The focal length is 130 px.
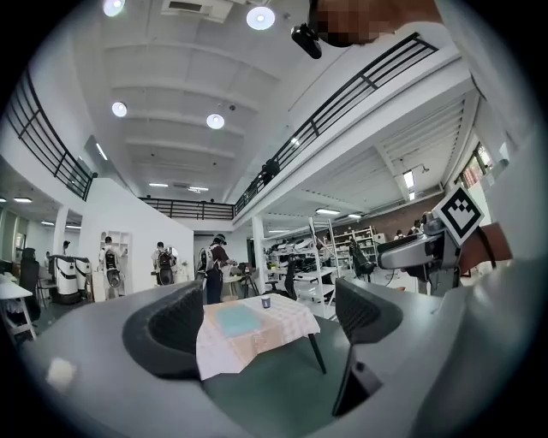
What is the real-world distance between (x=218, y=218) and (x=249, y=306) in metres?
5.348

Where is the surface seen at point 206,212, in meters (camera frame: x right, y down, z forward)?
(-3.084, -0.225, 5.557)

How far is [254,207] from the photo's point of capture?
3892mm

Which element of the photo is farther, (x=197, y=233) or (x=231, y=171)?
(x=231, y=171)

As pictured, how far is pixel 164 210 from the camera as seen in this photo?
14.897 feet

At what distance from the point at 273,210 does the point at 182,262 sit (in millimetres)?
3343

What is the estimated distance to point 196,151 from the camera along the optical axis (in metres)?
5.483

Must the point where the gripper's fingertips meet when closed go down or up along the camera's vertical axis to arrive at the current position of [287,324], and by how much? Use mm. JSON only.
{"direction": "down", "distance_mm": 671}

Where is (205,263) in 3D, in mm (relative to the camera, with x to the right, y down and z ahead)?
(-1167, 805, 2005)

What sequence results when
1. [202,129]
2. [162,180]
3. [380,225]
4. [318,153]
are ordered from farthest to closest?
[162,180] > [380,225] > [202,129] > [318,153]

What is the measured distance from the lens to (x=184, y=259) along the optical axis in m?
3.248

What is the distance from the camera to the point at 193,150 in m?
5.378

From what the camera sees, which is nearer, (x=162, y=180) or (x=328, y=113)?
(x=328, y=113)

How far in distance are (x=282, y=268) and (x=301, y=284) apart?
62.7cm

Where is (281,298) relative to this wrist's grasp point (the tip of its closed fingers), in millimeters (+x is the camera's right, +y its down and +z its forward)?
(70, 776, 1082)

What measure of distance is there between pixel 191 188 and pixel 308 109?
25.754 feet

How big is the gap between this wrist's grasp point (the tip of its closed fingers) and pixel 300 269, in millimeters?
2543

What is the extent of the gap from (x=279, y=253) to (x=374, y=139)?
274.6 centimetres

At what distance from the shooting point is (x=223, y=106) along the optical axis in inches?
147.10

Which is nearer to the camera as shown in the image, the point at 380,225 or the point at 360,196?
the point at 360,196

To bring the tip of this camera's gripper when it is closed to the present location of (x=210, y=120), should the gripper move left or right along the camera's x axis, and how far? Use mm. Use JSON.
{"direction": "left", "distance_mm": 1854}

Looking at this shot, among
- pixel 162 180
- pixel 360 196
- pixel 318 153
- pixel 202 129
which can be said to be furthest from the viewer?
pixel 162 180

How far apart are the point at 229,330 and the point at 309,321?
0.581 metres

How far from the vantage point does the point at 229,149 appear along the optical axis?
589.9 cm

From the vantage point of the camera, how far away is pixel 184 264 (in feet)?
10.264

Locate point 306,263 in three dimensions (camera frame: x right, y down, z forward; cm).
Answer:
(63.3, 91.0, 239.2)

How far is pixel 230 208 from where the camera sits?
6.319 metres
